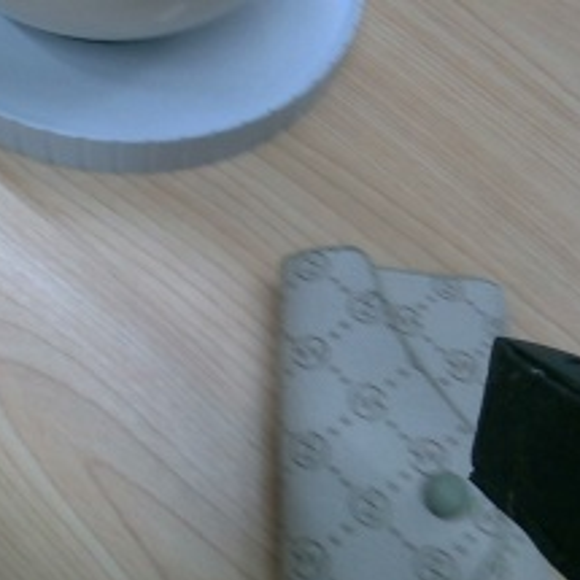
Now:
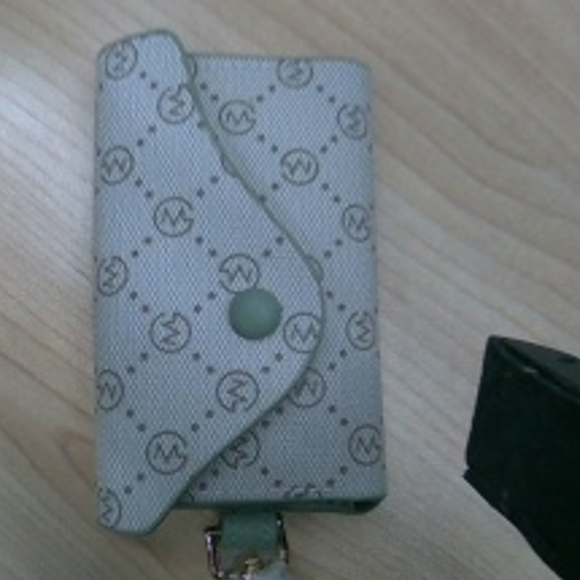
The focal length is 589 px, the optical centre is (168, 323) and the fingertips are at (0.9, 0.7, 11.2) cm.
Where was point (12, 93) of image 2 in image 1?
[194, 280]
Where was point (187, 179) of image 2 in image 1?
[378, 370]
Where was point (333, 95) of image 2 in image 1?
[480, 309]
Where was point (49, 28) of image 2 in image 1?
[228, 231]
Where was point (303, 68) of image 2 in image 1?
[453, 285]
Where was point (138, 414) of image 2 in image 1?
out of view
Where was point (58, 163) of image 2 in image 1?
[230, 341]
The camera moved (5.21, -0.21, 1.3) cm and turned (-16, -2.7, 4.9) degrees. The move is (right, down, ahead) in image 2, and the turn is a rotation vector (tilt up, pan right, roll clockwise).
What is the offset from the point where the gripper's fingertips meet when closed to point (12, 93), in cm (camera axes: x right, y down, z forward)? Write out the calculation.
In image 1: (194, 280)
Lens distortion: small
With the camera's turn undone = (194, 280) rotated by (16, 2.7, -4.9) degrees = (213, 103)
Shift in x = 213 − 12 = 201 px
Pixels from centre = 213 − 168 = 45 px
Depth = (focal length × move right − pixels from centre × move ahead) ÷ shift = (589 × 5.21 − 45 × 1.3) ÷ 201 = (3068.69 − 58.5) ÷ 201 = 3010.19 ÷ 201 = 15.0 cm
Right of the camera = (x − centre x) × depth ÷ focal length = (12 − 168) × 15.0 ÷ 589 = -4.0 cm
Down from the camera = (y − centre y) × depth ÷ focal length = (93 − 323) × 15.0 ÷ 589 = -5.9 cm
From the fingertips = (right, down, depth) − fingertips = (-4.0, -5.9, 15.0) − (0.9, 0.7, 11.2) = (-4.9, -6.6, 3.8) cm
Would closing now pinch that exact spot? no
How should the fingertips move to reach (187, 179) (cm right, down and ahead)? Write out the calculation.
In image 1: (378, 370)
Lens distortion: small
With the camera's turn undone = (378, 370) rotated by (16, 2.7, -4.9) degrees = (411, 183)
Shift in x = 411 − 187 = 224 px
Pixels from centre = 411 − 168 = 243 px
Depth = (focal length × move right − pixels from centre × move ahead) ÷ shift = (589 × 5.21 − 243 × 1.3) ÷ 224 = (3068.69 − 315.9) ÷ 224 = 2752.79 ÷ 224 = 12.3 cm
Right of the camera = (x − centre x) × depth ÷ focal length = (187 − 168) × 12.3 ÷ 589 = 0.4 cm
Down from the camera = (y − centre y) × depth ÷ focal length = (179 − 323) × 12.3 ÷ 589 = -3.0 cm
From the fingertips = (right, down, depth) − fingertips = (0.4, -3.0, 12.3) − (0.9, 0.7, 11.2) = (-0.5, -3.7, 1.1) cm
Would closing now pinch that exact spot? no
